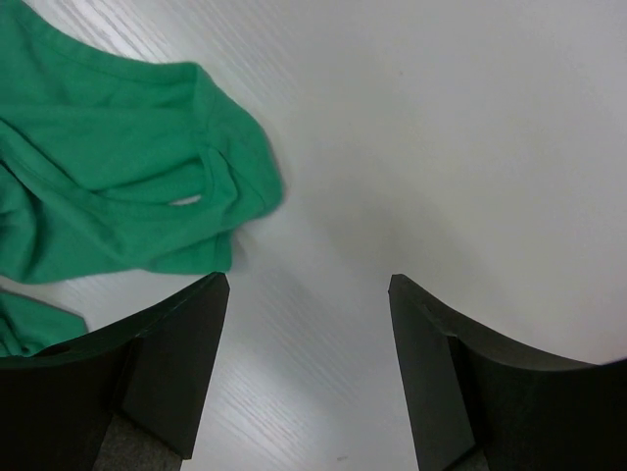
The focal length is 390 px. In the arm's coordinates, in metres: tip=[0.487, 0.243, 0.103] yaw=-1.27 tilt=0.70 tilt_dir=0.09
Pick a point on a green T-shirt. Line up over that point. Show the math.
Green T-shirt: at (112, 137)
Spot straight below the gripper: (288, 238)
Error right in the image ≈ -0.090 m
Error up in the image ≈ 0.058 m
Image right, in the arm's axes = (cos(yaw), sin(yaw)) = (cos(-1.27), sin(-1.27)) = (0.296, -0.955)
Image up, in the arm's axes = (-sin(yaw), cos(yaw)) = (0.955, 0.296)
Move = error right · image right + error up · image up = -0.090 · (0.296, -0.955) + 0.058 · (0.955, 0.296) = (0.029, 0.103) m
Target = tip + move = (0.487, 0.243) + (0.029, 0.103) = (0.516, 0.346) m
Distance to move = √(0.029² + 0.103²) = 0.107 m
Already lined up (within 0.02 m)? 0.107 ≥ 0.02, so no
